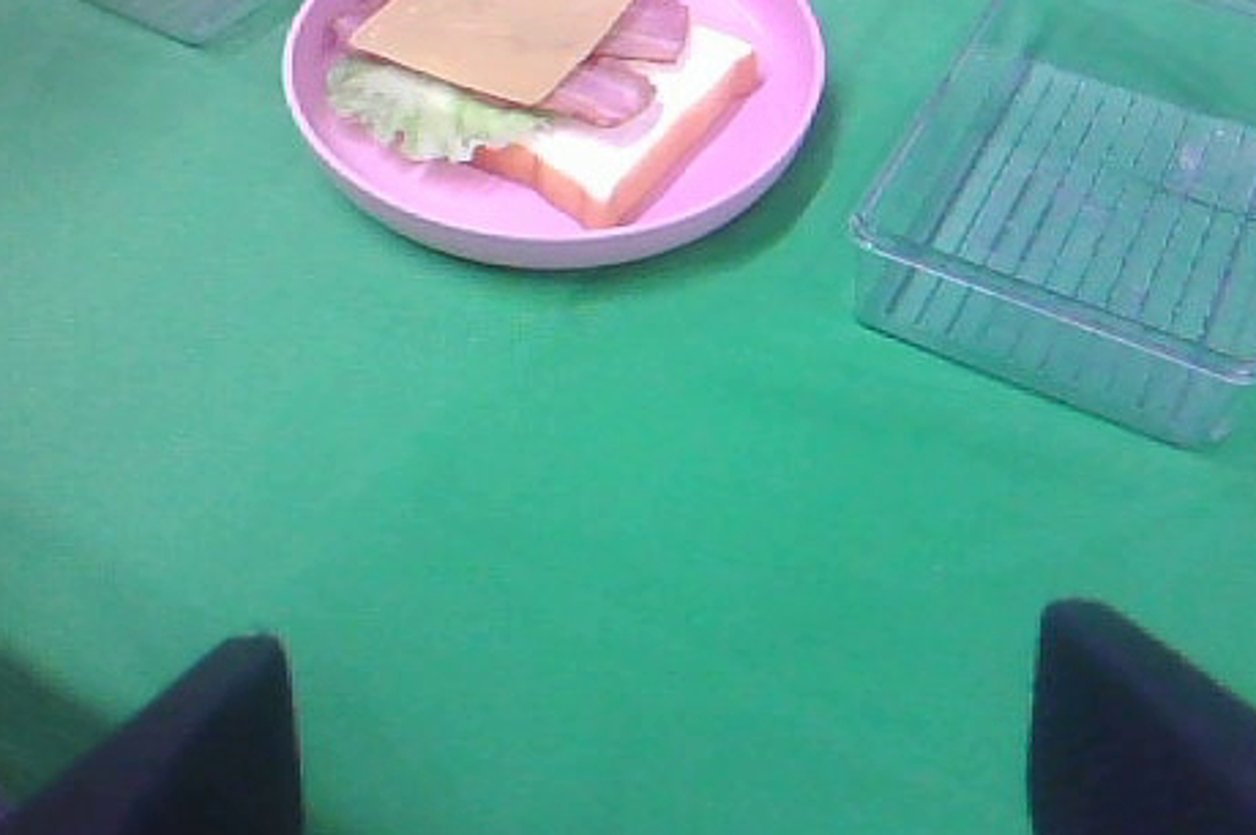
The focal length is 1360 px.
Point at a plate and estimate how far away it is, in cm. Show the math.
Location: (451, 206)
Edges: (285, 81), (823, 81)
Size in the image = 823 - 285 = 538 px
Actual size ≈ 19.7 cm
Distance from the camera = focal length * actual size / size in the image = 1360 * 19.7 / 538 = 49.8 cm
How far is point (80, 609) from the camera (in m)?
0.40
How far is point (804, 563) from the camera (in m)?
0.41
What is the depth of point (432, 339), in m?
0.46
